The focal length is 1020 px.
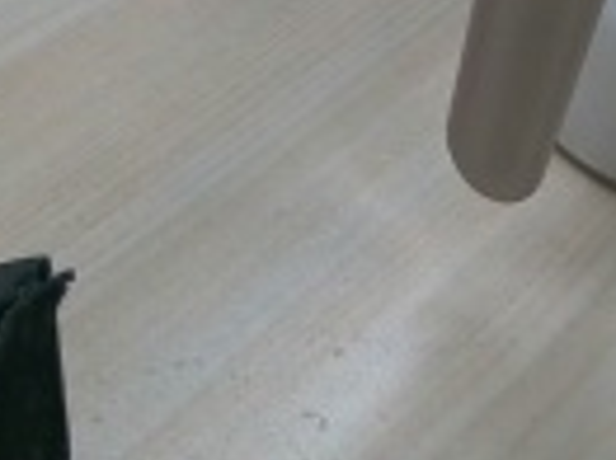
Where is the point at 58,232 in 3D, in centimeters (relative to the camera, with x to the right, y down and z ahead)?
(-4.2, 0.0, 17.7)

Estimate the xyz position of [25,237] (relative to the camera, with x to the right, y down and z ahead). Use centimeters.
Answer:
(-4.8, 0.1, 17.7)

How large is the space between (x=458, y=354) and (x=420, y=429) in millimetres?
15

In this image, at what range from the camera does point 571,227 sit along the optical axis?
17.9 cm

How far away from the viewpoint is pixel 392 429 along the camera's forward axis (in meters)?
0.15

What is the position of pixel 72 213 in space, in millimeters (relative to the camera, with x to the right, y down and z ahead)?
(-41, -3, 180)

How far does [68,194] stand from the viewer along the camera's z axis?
0.18m

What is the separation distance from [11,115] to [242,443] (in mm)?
82

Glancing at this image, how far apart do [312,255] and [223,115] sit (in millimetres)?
38

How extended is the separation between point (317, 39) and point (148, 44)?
3.4 cm

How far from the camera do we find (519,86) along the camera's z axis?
0.448 feet

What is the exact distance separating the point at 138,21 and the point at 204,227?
0.06m

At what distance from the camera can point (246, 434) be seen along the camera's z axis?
0.15 m

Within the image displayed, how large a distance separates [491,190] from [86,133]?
0.263 feet

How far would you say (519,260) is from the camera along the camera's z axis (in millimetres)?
175

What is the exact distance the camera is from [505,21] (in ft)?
0.43

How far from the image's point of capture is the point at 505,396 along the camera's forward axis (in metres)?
0.16

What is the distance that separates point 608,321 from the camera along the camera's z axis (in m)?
0.17
